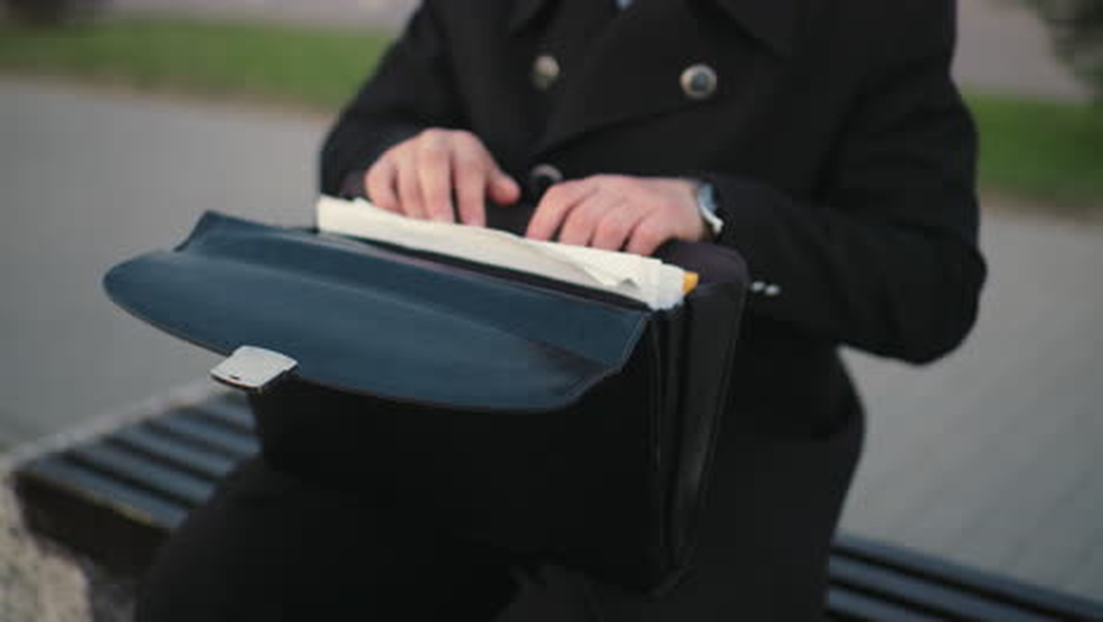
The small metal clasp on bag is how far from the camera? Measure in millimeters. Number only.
1012
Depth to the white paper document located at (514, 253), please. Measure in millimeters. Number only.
1118
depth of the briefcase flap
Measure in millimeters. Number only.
1064
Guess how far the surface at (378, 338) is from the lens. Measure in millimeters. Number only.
1038
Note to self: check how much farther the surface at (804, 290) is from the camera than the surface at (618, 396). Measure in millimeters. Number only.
188
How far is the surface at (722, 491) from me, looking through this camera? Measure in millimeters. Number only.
1338
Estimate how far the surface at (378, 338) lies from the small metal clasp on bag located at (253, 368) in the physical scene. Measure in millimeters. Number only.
85
